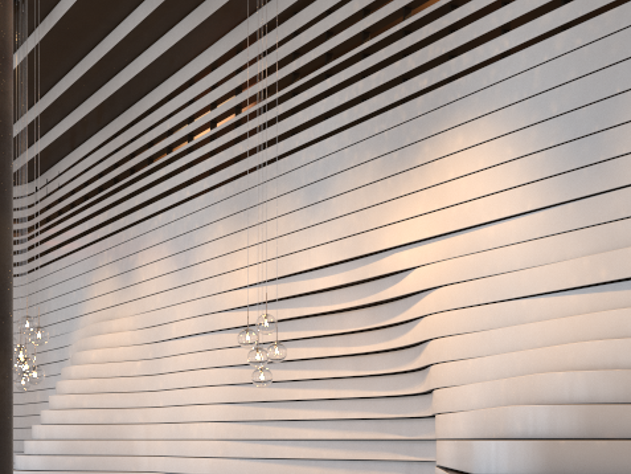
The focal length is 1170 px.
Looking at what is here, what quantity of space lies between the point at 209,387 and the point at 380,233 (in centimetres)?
339

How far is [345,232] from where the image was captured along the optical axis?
9497 mm

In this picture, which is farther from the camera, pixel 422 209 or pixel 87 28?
pixel 87 28

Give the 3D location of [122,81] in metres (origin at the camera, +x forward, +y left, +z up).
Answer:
(13.52, 2.16, 1.71)

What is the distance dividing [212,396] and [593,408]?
6323 mm

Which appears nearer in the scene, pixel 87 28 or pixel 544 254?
pixel 544 254

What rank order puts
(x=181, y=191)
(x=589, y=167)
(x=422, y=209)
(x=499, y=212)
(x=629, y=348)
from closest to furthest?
(x=629, y=348), (x=589, y=167), (x=499, y=212), (x=422, y=209), (x=181, y=191)

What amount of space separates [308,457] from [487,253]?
11.5 ft

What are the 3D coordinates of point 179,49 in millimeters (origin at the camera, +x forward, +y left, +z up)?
(12368, 1391, 1871)

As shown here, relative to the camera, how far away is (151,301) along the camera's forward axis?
1310 centimetres

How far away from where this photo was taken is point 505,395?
22.1ft

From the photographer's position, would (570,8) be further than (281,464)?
No

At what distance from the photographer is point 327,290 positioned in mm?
10012

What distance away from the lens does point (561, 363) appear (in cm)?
659

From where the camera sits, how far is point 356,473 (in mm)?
10213

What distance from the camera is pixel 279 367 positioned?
35.3ft

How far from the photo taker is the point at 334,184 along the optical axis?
31.9 feet

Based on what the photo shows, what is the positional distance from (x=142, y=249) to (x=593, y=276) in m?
7.50

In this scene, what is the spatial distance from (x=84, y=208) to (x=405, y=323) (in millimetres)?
7772

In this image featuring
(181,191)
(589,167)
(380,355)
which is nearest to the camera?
(589,167)

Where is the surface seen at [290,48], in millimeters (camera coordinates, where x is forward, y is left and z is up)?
(10780, 225, 1639)

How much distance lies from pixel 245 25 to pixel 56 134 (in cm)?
512

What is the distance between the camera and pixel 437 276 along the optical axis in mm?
8349
